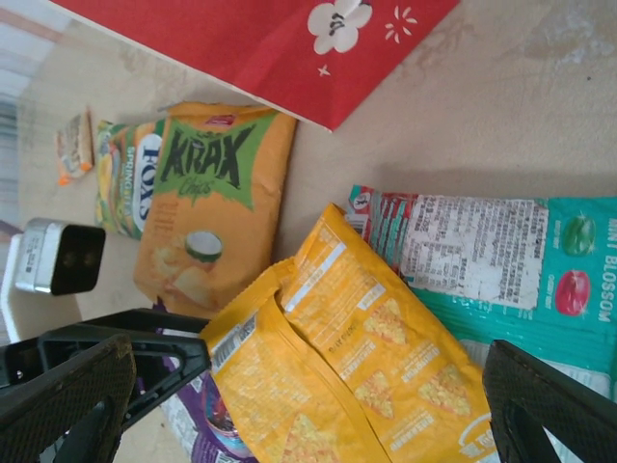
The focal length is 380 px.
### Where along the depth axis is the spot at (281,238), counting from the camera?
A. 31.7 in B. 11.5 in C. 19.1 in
B.

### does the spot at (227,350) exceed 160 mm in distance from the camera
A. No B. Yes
B.

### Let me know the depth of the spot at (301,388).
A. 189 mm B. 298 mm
A.

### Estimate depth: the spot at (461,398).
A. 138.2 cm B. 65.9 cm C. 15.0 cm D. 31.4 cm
C.

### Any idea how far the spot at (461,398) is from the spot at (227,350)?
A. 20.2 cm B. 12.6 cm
B.

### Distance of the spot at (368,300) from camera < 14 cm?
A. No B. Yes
A.

